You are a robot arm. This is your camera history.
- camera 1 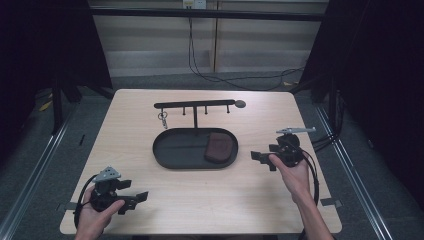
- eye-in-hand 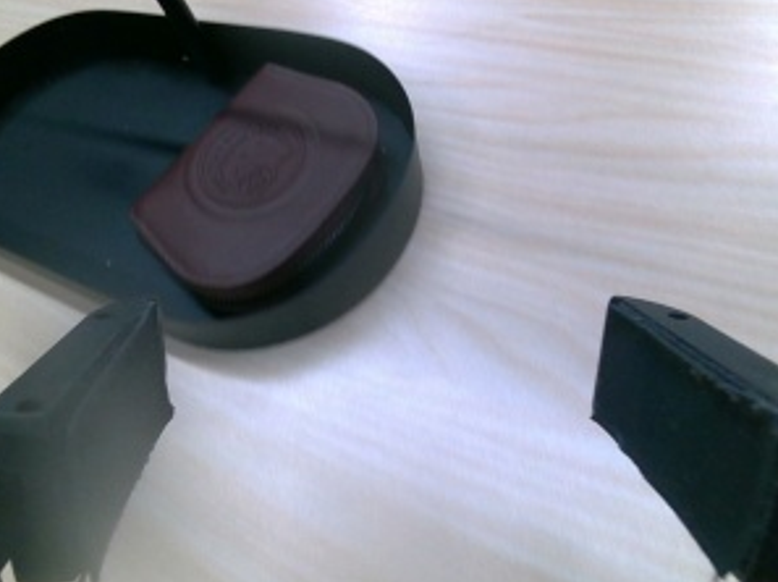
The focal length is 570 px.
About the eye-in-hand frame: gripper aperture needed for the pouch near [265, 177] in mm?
107
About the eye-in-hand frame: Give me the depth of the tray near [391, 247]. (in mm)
226
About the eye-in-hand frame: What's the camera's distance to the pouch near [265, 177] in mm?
237
